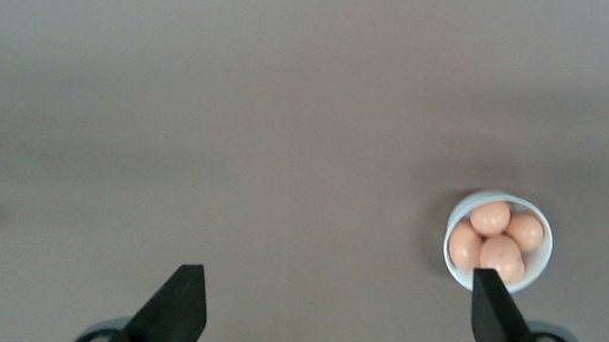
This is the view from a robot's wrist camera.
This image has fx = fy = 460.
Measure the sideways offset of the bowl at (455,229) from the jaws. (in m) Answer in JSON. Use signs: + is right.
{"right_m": 0.10}
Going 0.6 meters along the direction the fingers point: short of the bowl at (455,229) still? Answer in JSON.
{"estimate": false}
